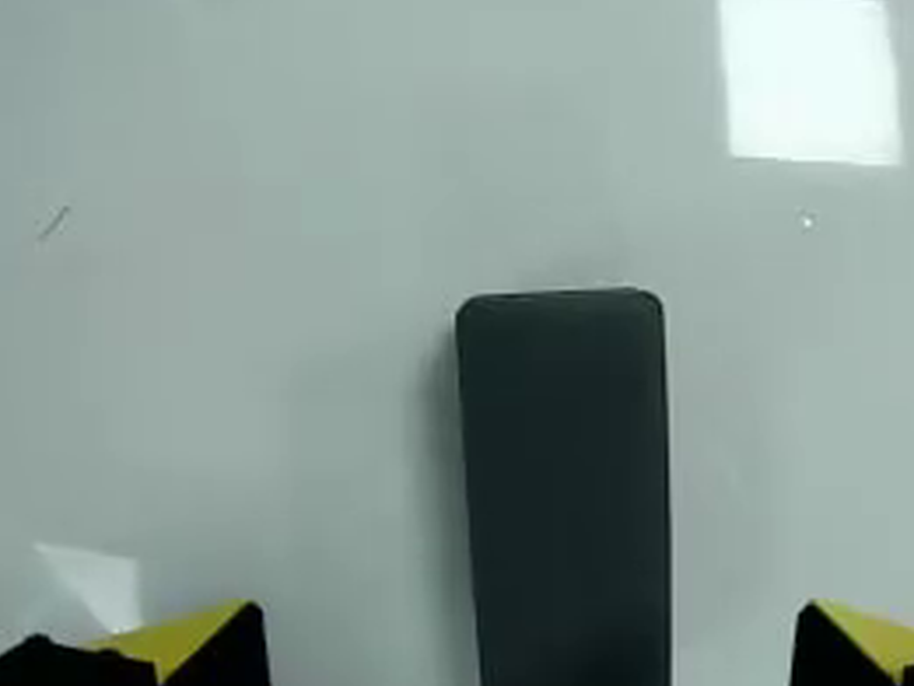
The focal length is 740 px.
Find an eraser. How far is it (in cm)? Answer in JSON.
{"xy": [565, 502], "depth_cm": 16.6}
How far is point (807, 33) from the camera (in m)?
0.196
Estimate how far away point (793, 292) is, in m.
0.198
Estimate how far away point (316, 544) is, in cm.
20.8
